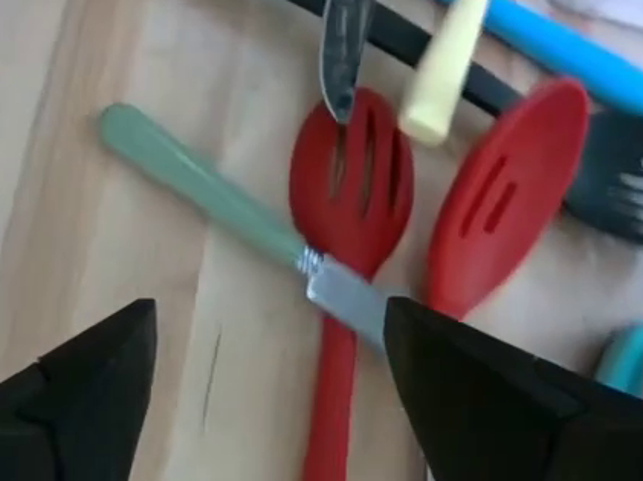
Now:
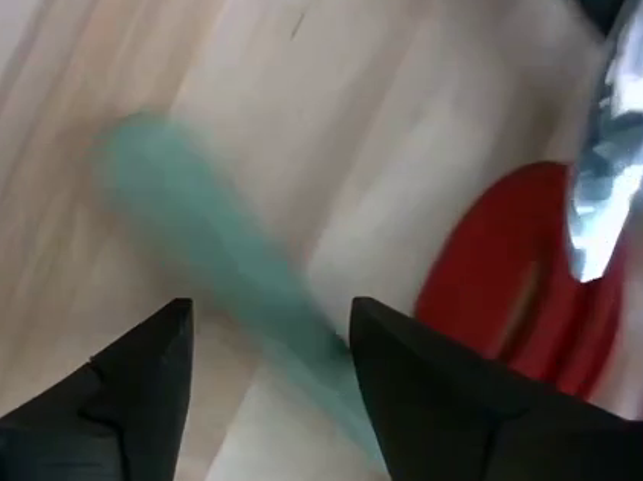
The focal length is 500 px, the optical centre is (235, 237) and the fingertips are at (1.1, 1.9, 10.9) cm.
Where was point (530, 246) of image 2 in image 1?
[330, 140]
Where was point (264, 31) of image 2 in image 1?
[160, 61]
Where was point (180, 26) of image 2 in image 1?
[118, 66]
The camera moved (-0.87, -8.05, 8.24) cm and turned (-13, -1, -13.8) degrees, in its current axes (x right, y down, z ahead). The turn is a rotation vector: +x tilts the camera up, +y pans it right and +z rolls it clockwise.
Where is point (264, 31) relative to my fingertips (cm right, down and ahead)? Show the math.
In image 1: (160, 61)
Lens distortion: small
With the camera's turn undone = (160, 61) rotated by (13, 1, 13.8) degrees = (224, -93)
Shift in y = -93 - 31 = -124 px
Pixels from centre = -93 - 237 = -330 px
Depth = (focal length × move down - pixels from centre × move ahead) / shift = (500 × (-8.05) - (-330) × 8.24) / (-124) = (-4025 - (-2719.2)) / (-124) = -1305.8 / (-124) = 10.5 cm
Right of the camera = (x - centre x) × depth / focal length = (264 - 235) × 10.5 / 500 = 0.6 cm
Down from the camera = (y - centre y) × depth / focal length = (31 - 237) × 10.5 / 500 = -4.3 cm
From the fingertips = (right, down, depth) - fingertips = (0.6, -4.3, 10.5) - (1.1, 1.9, 10.9) = (-0.5, -6.2, -0.4) cm
Would the fingertips close on that exact spot? no
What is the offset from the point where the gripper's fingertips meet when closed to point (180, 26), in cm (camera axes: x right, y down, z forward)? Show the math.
In image 1: (118, 66)
Lens distortion: small
With the camera's turn undone = (118, 66) rotated by (13, 1, 13.8) degrees = (178, -98)
Shift in y = -98 - 26 = -124 px
Pixels from centre = -98 - 237 = -335 px
Depth = (focal length × move down - pixels from centre × move ahead) / shift = (500 × (-8.05) - (-335) × 8.24) / (-124) = (-4025 - (-2760.4)) / (-124) = -1264.6 / (-124) = 10.2 cm
Right of the camera = (x - centre x) × depth / focal length = (180 - 235) × 10.2 / 500 = -1.1 cm
Down from the camera = (y - centre y) × depth / focal length = (26 - 237) × 10.2 / 500 = -4.3 cm
From the fingertips = (right, down, depth) - fingertips = (-1.1, -4.3, 10.2) - (1.1, 1.9, 10.9) = (-2.2, -6.2, -0.7) cm
Would the fingertips close on that exact spot? no
